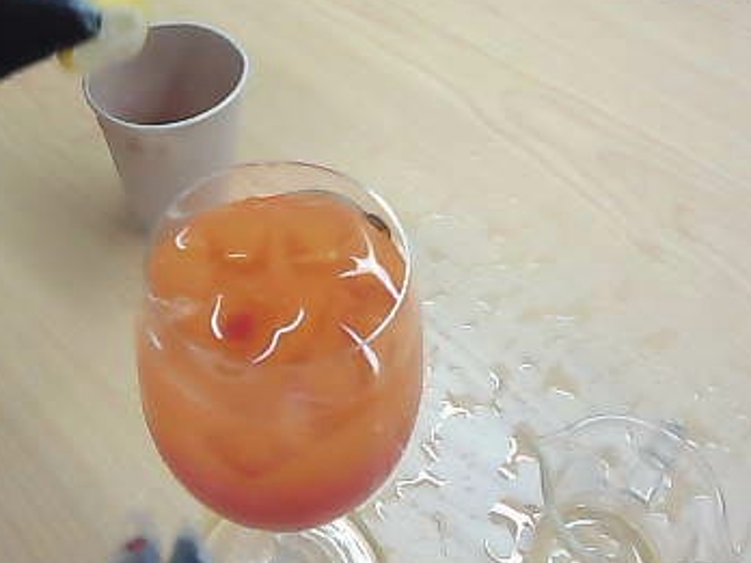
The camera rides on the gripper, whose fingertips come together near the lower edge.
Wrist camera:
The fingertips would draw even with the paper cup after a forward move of 31.0 cm.
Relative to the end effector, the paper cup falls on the left.
